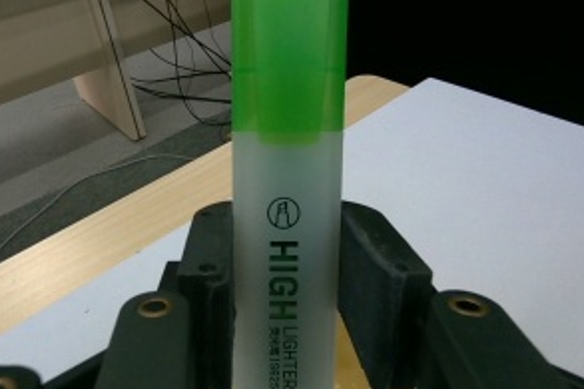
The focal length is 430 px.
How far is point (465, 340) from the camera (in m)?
0.063
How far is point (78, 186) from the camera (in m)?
1.718
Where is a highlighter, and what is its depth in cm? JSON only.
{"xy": [292, 0], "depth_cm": 7.7}
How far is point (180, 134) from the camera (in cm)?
193.7
